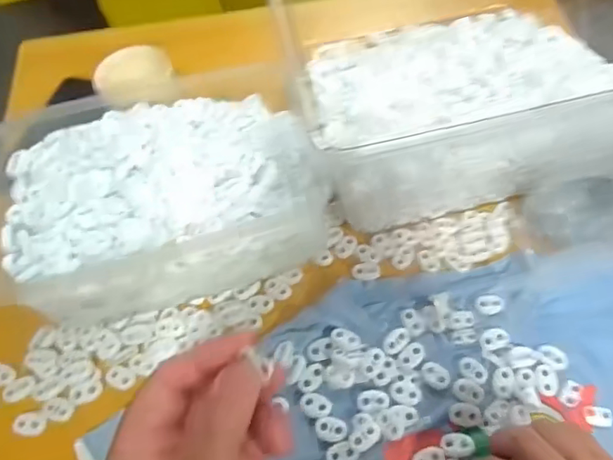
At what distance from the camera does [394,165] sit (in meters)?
0.380

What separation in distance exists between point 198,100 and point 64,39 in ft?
1.026

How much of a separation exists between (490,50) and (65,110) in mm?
398

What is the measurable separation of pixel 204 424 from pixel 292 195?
0.700ft

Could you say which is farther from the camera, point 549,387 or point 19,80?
point 19,80

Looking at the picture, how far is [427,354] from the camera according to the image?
1.305 ft

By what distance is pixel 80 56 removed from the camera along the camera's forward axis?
0.673 m

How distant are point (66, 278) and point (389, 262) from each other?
0.753ft

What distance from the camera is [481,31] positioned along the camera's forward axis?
49.6 centimetres

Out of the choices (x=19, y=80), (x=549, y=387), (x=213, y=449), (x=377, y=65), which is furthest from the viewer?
(x=19, y=80)

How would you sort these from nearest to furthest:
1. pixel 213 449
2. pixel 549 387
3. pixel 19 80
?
pixel 213 449
pixel 549 387
pixel 19 80

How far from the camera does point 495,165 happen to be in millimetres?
394

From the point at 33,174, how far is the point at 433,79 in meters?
0.326

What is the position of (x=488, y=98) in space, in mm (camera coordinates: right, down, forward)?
(150, -108, 415)

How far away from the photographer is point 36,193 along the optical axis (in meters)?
0.433

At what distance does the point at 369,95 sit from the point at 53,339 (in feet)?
1.028

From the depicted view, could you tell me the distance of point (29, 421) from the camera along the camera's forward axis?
417mm

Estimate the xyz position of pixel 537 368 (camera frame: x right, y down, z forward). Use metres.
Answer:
(0.170, 0.102, 0.373)

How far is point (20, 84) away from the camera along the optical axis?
0.603m

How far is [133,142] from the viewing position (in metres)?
0.435

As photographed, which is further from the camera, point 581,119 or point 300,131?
point 300,131

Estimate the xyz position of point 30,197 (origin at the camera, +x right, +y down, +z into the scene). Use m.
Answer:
(-0.198, -0.025, 0.432)

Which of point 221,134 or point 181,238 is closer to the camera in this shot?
point 181,238
